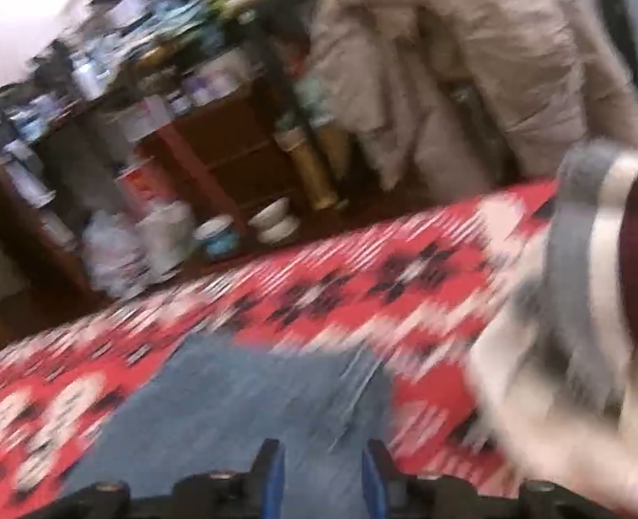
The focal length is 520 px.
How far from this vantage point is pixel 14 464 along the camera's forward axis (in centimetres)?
33.9

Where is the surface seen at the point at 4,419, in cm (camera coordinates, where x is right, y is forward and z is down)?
(-30.1, 40.6, 14.2)

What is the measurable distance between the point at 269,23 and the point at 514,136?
3.066ft

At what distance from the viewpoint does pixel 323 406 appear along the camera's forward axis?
238 mm

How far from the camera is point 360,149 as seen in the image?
176.2cm

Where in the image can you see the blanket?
(340, 275)

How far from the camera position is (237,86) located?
62.72 inches

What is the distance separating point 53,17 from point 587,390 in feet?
7.66

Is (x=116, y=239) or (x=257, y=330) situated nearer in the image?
(x=257, y=330)

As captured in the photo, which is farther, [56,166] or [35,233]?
[56,166]

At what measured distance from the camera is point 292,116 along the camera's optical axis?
1581mm

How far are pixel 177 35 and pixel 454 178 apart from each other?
1.02 m

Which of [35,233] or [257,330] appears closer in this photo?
[257,330]

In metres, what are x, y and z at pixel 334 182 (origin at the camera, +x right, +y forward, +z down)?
(0.047, 1.556, -0.234)

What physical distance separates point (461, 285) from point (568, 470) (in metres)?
0.14

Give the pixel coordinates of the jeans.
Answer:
[256, 400]

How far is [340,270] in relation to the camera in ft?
1.16

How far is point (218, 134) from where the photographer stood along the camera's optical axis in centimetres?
166.2

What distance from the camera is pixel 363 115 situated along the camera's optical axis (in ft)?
3.19
